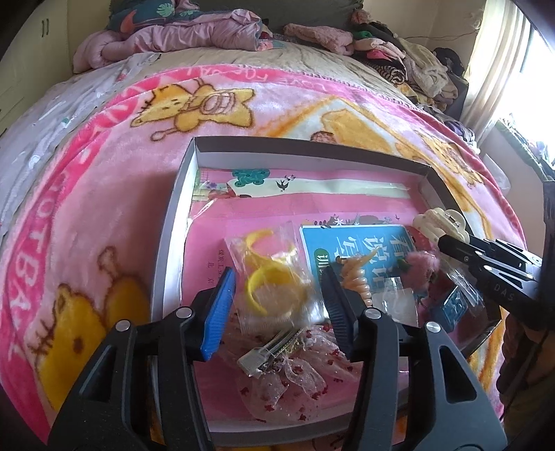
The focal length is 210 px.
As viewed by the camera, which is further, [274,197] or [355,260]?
[274,197]

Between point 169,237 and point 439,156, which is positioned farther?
point 439,156

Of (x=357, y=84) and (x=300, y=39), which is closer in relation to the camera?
(x=357, y=84)

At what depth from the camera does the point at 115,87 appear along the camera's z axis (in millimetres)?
392

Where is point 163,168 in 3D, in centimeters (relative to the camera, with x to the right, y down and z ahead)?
(-11.9, -5.6, 19.8)

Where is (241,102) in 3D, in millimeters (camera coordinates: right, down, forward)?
(-60, -198, 315)

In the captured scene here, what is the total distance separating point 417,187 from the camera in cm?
25.2

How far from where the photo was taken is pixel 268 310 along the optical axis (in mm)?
111

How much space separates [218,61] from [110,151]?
0.591 m

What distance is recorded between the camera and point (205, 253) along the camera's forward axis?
0.154 m

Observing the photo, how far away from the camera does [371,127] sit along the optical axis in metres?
0.351

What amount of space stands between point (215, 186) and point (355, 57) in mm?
1628

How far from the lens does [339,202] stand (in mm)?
208

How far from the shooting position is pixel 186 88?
1.083ft

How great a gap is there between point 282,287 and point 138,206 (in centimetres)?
14.5

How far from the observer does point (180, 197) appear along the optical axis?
0.151m

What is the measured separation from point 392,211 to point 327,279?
157mm
